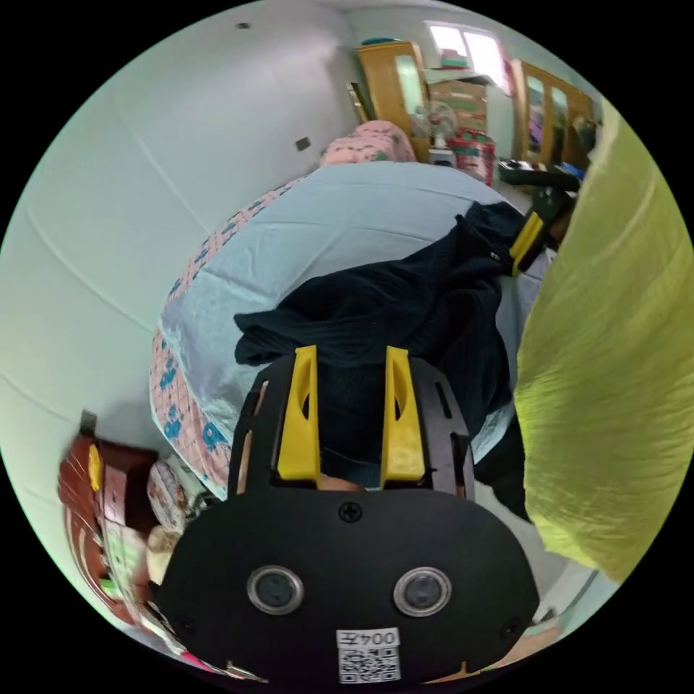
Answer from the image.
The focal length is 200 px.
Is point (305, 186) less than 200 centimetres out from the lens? yes
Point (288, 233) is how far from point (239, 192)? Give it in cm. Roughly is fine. 79 centimetres
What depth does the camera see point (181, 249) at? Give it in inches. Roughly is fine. 29 inches
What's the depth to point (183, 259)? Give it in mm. 773 millimetres
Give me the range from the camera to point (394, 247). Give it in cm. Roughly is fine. 42 centimetres
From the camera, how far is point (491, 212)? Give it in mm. 396 millimetres
